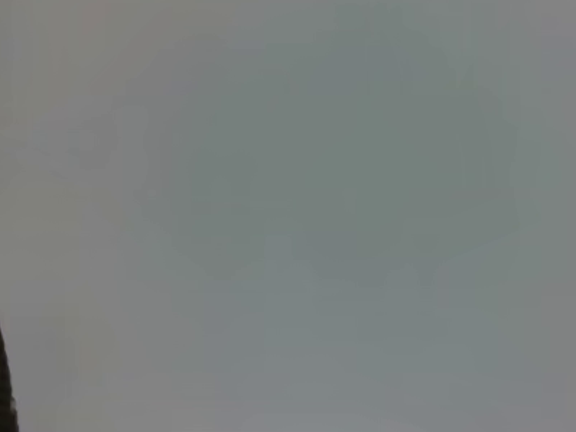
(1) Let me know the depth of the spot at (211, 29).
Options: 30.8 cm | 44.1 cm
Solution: 44.1 cm
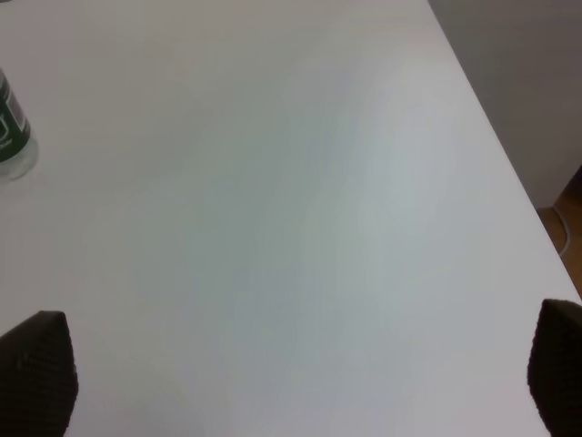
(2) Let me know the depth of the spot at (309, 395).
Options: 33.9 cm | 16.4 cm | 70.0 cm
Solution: 33.9 cm
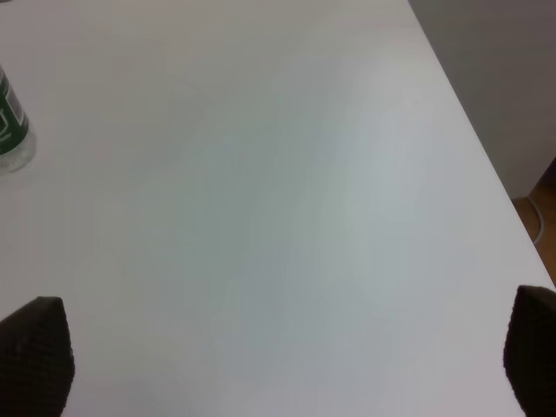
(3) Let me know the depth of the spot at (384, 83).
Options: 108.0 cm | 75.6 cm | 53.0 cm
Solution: 53.0 cm
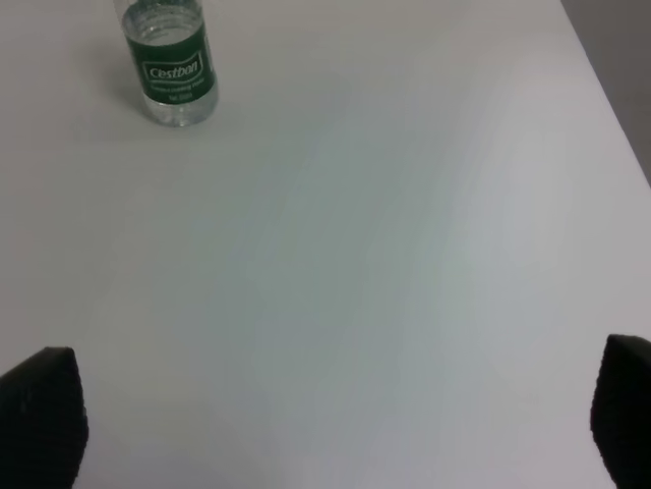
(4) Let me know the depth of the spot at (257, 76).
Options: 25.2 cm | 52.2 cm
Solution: 52.2 cm
